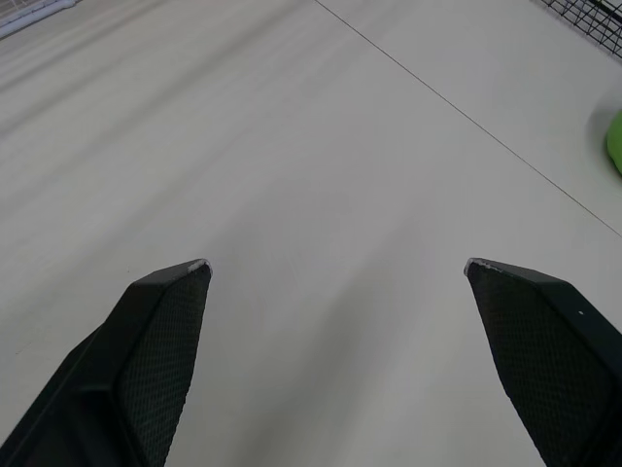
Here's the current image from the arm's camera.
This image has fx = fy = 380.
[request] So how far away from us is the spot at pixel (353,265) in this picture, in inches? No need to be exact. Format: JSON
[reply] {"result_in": 7}
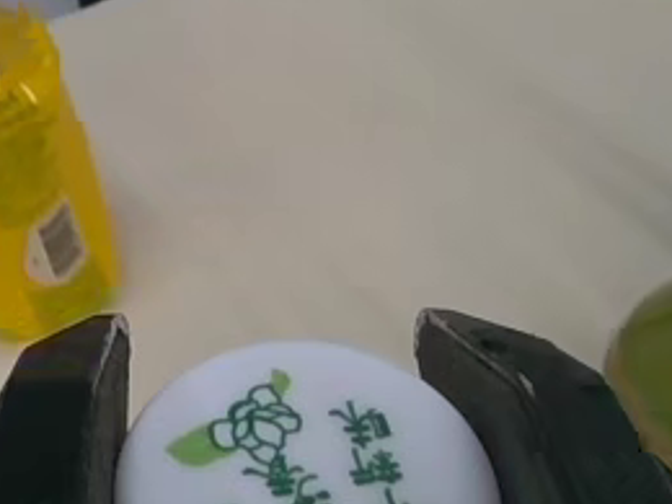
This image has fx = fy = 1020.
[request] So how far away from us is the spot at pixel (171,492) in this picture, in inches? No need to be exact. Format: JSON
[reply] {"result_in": 3}
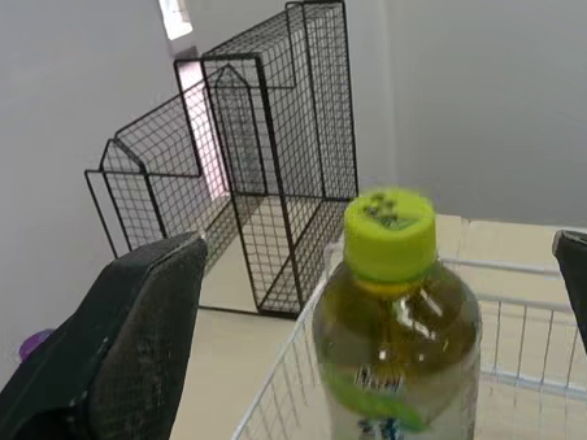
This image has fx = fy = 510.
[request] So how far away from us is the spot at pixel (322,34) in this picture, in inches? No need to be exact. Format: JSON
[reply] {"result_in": 27}
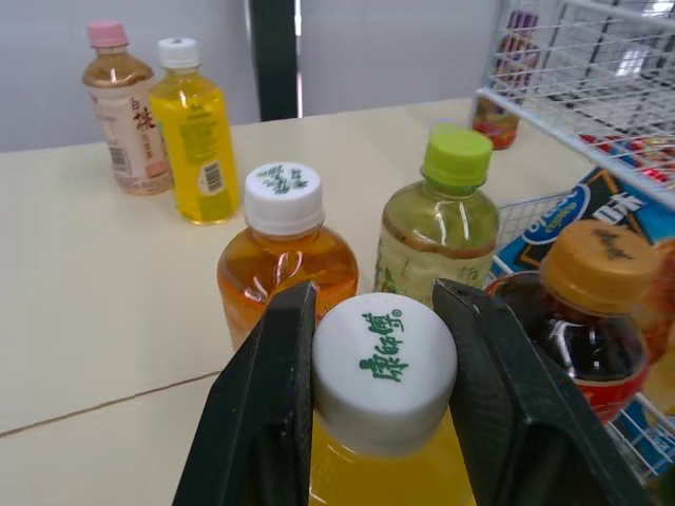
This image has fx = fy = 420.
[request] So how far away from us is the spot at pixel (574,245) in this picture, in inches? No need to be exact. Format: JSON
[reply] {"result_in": 5}
